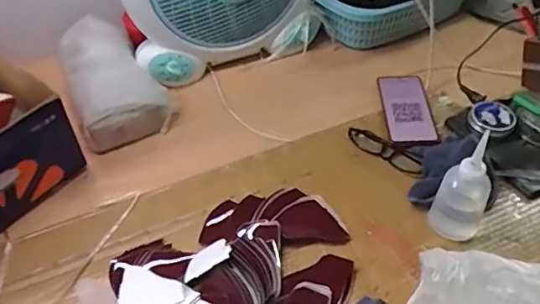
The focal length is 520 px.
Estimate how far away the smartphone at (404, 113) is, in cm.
86.9
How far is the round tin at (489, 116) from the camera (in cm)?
82.1
